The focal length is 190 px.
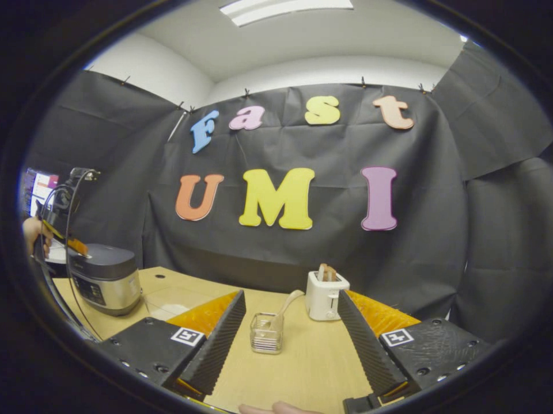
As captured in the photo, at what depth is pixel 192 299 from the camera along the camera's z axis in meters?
0.607

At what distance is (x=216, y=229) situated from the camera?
37.21 inches

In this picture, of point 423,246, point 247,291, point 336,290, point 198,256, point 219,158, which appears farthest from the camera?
point 219,158

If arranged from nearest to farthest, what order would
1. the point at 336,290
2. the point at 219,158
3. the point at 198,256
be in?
the point at 336,290 → the point at 198,256 → the point at 219,158

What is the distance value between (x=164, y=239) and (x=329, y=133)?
1.187m

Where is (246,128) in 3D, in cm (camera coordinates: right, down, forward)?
(-19.0, -56.1, 108.8)

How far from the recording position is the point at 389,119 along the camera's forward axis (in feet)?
2.443

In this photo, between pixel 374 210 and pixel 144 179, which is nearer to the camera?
pixel 374 210

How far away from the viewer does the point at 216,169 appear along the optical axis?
1072 mm

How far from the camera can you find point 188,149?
123.3 cm

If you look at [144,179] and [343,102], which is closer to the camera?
[343,102]

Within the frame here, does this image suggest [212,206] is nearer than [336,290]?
No

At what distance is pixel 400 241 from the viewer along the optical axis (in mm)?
649

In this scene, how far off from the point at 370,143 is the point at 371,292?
30.39 inches

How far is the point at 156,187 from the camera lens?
1.152 meters

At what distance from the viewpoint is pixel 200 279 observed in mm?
885

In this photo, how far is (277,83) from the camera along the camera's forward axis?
1.285m

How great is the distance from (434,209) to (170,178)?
1528 mm

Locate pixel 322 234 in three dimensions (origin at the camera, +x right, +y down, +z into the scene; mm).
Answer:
(190, 126, 763)

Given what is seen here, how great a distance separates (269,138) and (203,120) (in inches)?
27.77

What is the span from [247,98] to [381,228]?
132.3 centimetres

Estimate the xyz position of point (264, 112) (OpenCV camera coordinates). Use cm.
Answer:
(-8.4, -68.7, 107.9)

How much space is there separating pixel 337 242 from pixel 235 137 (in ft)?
2.974
